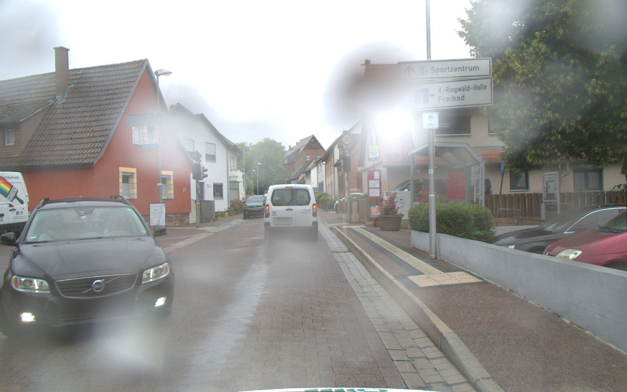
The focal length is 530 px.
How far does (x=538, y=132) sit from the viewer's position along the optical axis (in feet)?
44.3

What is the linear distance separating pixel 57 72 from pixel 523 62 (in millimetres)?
22526

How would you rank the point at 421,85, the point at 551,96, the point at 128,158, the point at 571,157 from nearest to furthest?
1. the point at 421,85
2. the point at 551,96
3. the point at 571,157
4. the point at 128,158

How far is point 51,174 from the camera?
23.5 meters

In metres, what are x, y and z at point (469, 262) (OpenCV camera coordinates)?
(2.43, 1.07, 8.49)

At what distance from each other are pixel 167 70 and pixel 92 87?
23.4ft

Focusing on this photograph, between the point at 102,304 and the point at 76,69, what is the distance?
1005 inches

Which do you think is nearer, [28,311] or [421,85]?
[28,311]

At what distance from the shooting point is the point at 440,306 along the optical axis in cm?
616

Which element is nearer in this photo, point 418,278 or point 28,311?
point 28,311

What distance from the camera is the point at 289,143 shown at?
1662 cm

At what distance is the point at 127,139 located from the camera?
24877 mm

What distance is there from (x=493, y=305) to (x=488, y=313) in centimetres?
43

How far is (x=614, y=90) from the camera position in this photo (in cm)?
1273

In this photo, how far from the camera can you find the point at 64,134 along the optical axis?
24.6 meters

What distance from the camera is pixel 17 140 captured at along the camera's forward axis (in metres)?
24.7

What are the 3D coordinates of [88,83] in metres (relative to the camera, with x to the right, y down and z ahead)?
(-11.63, -5.28, 26.66)

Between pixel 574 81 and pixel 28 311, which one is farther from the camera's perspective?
pixel 574 81

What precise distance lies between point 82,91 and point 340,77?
67.0 ft

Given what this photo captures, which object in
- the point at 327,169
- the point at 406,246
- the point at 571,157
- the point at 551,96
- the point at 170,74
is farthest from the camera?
the point at 327,169

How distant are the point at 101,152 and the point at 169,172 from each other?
5.33 m

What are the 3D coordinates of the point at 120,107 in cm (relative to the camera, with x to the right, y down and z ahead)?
(-924, -379, 2458)

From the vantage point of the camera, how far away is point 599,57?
13.3 m
